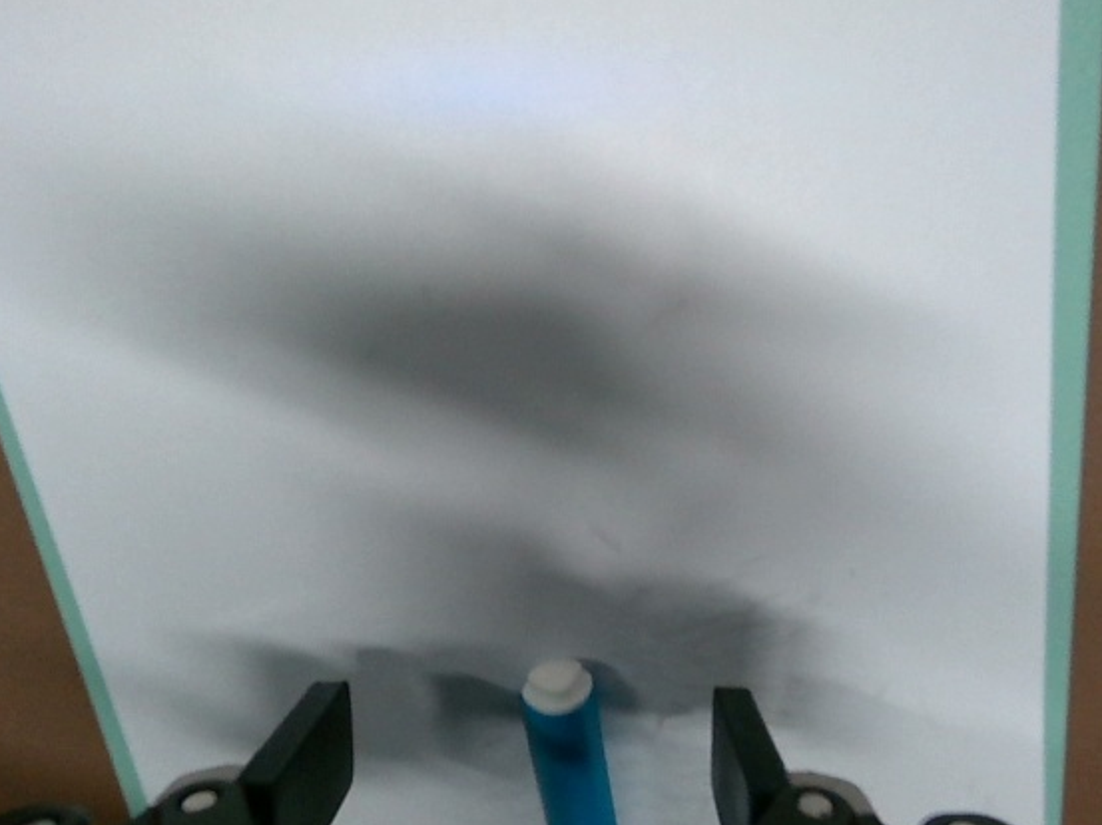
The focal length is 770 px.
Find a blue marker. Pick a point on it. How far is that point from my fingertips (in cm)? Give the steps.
Where the fingertips would meet: at (538, 718), depth ≈ 16.4 cm
Blue marker: at (574, 794), depth ≈ 16.7 cm
Ahead = object depth - fingertip depth = 16.7 - 16.4 = 0.3 cm
Right of the fingertips ≈ 0.8 cm
Down from the fingertips ≈ 1.8 cm
Straight-line distance = √(ahead² + right² + down²) = √(0.3² + 0.8² + 1.8²) = 2.0 cm
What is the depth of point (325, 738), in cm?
13.8
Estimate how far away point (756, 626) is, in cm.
17.2
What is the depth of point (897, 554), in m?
0.168
